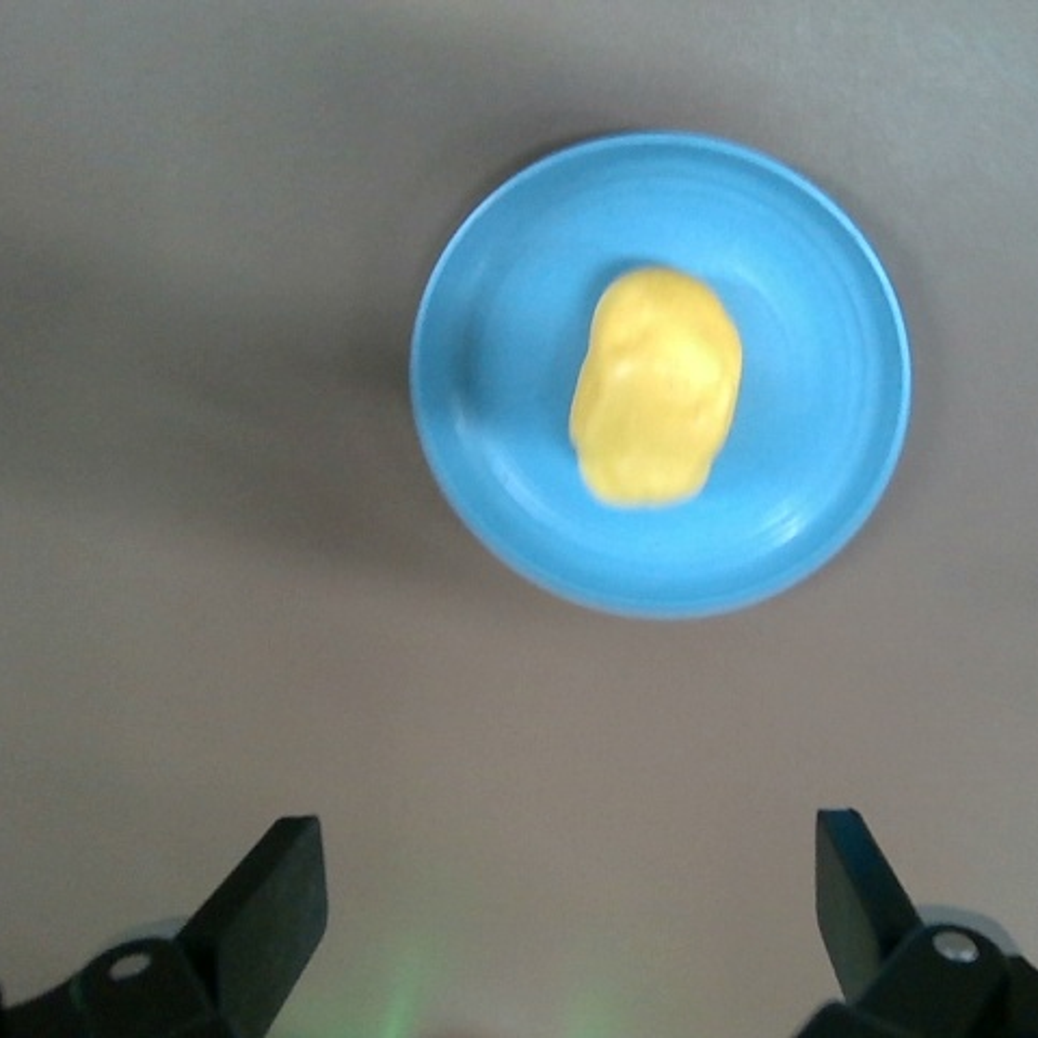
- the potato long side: 87 millimetres
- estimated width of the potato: 56 millimetres
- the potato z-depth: 293 millimetres
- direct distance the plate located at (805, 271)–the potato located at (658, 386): 74 millimetres
